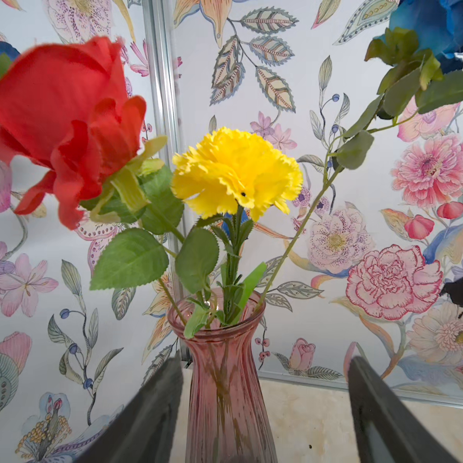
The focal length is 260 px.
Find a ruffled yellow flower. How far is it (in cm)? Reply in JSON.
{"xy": [234, 168], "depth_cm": 14.3}
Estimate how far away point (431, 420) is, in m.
0.373
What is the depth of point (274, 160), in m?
0.148
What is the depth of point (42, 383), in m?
0.311
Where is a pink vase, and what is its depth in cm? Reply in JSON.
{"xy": [229, 433], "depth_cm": 25.2}
